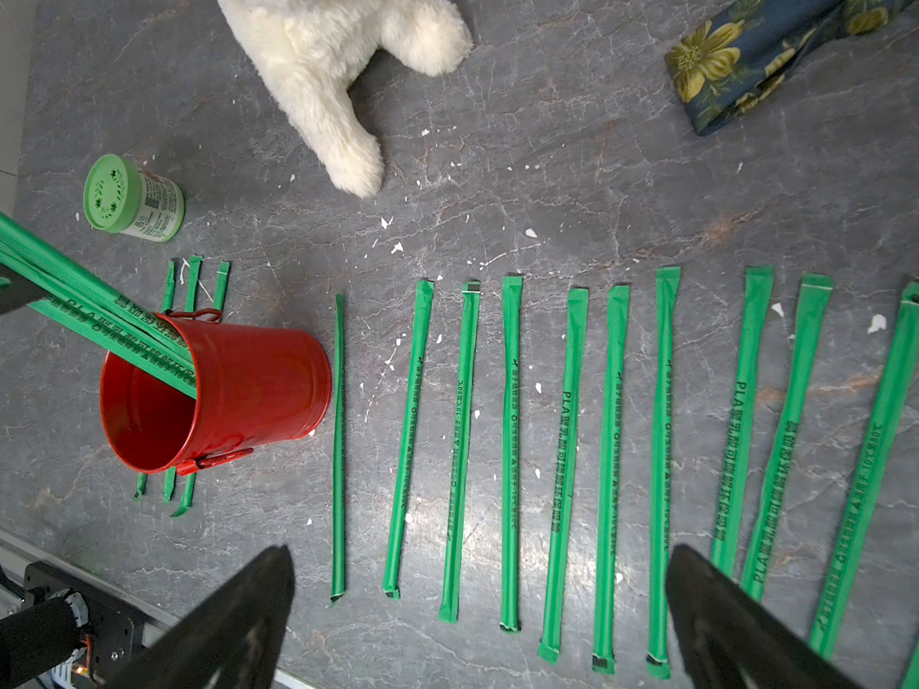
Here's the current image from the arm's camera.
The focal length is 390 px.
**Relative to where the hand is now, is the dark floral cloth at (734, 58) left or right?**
right

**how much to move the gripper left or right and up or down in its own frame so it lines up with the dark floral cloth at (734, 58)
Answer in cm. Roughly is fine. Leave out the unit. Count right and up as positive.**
(14, 13)

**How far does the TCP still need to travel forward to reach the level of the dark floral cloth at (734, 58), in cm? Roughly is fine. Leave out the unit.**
21

